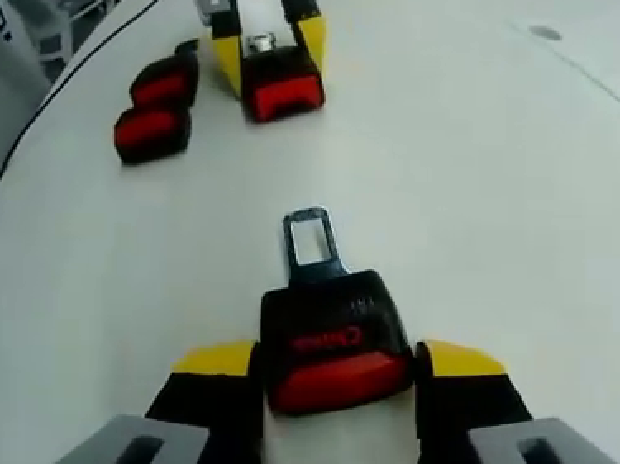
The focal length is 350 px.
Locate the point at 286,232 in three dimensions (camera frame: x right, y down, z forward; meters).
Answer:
(-0.011, 0.000, 0.165)

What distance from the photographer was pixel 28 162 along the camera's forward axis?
259 mm

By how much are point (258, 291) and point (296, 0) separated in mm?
217

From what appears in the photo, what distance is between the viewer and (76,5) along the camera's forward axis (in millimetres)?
1455

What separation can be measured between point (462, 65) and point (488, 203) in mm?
159

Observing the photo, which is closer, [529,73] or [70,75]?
[529,73]

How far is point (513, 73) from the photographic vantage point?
0.24 m

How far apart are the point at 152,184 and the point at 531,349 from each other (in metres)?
0.23

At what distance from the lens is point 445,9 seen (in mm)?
345

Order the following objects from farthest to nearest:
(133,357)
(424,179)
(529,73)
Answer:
(529,73)
(424,179)
(133,357)

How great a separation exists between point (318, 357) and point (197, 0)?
26.2cm

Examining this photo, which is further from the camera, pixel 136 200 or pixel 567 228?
pixel 136 200

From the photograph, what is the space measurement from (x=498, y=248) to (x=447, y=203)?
0.04m

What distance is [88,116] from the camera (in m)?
0.29

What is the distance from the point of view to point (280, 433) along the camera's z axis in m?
0.12

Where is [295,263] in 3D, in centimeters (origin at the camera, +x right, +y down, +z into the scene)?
(-0.6, 1.4, 15.2)

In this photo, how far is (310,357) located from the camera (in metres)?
0.10

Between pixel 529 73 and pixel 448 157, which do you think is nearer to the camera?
pixel 448 157

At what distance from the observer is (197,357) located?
9.7 centimetres

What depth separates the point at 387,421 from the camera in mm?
113

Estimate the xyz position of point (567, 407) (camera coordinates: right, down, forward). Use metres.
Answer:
(0.100, 0.074, 0.098)

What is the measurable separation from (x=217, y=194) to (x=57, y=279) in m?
0.12

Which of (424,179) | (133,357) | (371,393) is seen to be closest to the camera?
(371,393)
